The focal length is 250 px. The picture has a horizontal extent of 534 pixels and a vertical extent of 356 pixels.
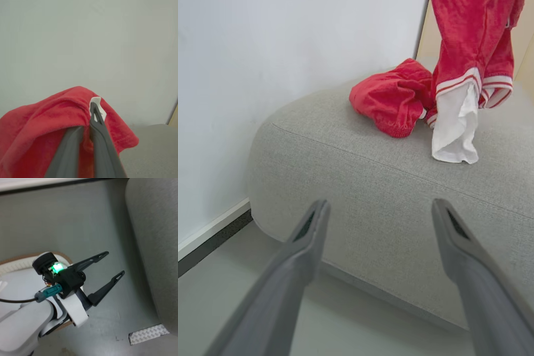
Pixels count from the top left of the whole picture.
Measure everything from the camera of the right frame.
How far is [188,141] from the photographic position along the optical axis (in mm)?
455

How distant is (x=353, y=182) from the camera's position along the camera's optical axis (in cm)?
36.8

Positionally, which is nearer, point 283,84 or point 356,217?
point 356,217

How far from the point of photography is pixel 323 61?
73.1 cm

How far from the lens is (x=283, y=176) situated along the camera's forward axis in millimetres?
414

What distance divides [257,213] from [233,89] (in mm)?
245

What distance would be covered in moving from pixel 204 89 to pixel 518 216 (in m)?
0.535

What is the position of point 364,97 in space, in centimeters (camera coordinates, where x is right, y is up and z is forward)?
(1.4, 11.9, 37.3)

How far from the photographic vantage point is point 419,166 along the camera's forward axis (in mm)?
351

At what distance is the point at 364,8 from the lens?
2.715ft

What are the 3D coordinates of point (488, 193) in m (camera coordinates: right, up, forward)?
(0.180, -0.020, 0.324)

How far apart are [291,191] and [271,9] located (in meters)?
0.380

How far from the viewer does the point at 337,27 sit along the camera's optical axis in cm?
73.4

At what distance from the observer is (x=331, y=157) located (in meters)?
0.381

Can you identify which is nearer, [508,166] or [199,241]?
[508,166]

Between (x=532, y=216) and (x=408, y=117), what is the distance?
0.217m

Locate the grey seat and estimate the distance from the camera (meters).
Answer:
[405,196], 0.344 meters

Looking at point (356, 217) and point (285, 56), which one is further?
point (285, 56)
